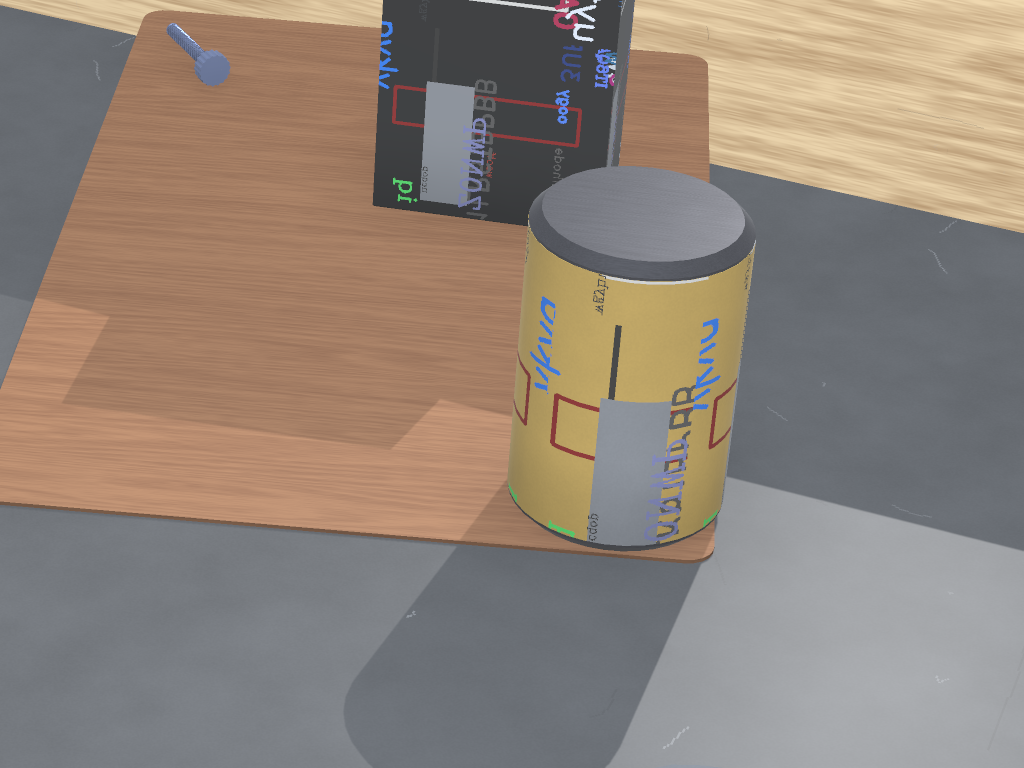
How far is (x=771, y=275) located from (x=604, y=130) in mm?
87

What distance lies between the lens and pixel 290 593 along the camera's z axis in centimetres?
96.5

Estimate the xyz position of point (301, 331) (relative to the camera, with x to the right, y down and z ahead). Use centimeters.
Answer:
(-7.8, -1.9, 110.7)

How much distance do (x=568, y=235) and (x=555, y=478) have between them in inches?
3.37

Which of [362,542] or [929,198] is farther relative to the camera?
[929,198]

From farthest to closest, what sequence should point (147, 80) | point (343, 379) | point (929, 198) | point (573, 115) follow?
point (929, 198) → point (147, 80) → point (573, 115) → point (343, 379)

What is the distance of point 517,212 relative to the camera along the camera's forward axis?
118.7 centimetres

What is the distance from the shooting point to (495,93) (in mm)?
1162

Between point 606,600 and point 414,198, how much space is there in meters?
0.269

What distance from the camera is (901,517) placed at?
3.375 feet

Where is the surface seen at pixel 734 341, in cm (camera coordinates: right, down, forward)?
(7.2, -1.4, 97.2)

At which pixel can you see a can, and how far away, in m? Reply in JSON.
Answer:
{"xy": [629, 356], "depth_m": 0.953}

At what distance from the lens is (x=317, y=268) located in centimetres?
114.9

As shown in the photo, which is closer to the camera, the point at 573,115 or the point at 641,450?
the point at 641,450

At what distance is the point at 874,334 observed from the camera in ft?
3.731

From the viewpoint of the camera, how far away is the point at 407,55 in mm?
1159

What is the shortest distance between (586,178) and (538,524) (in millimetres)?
116

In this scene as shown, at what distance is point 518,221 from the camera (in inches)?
46.79
